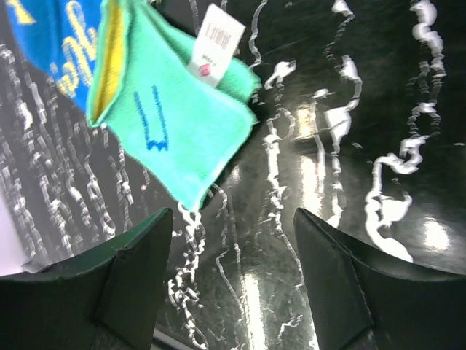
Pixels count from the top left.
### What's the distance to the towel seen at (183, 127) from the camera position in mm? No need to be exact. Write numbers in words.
Two hundred thirty-five millimetres.

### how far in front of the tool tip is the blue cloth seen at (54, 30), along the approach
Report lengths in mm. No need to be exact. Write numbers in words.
Two hundred thirteen millimetres.

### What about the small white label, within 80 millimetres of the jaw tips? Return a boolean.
False

